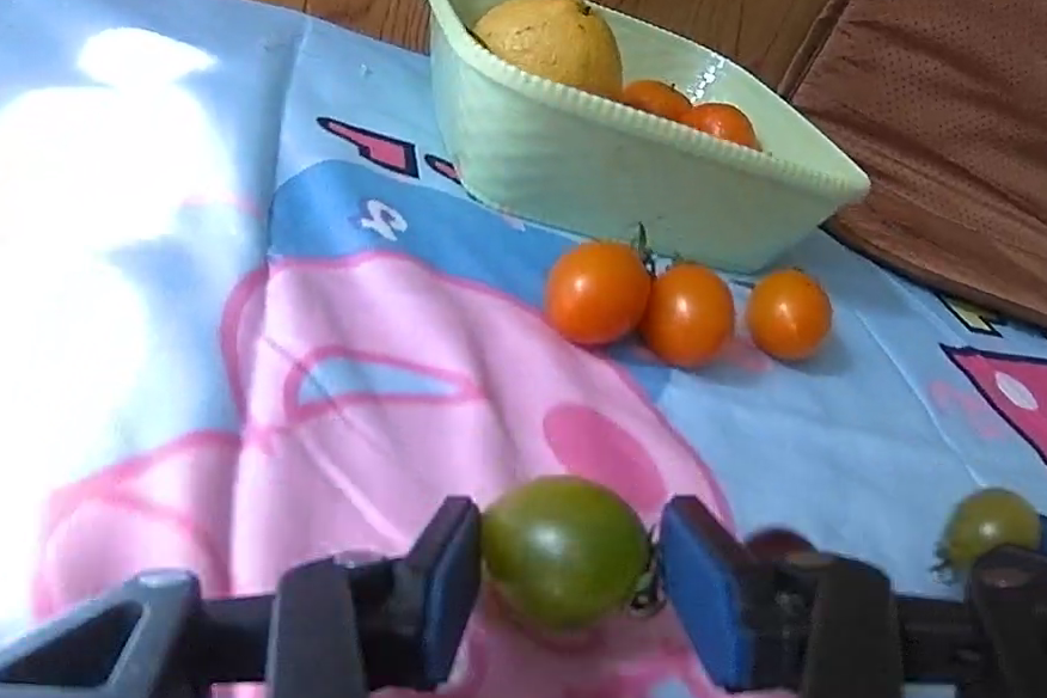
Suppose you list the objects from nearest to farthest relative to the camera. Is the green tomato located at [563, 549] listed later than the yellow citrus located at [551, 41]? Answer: no
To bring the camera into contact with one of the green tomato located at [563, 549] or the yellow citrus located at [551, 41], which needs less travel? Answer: the green tomato
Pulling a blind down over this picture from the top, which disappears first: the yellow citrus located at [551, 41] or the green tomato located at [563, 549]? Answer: the yellow citrus
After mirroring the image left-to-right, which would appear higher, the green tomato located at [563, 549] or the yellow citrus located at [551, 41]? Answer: the yellow citrus
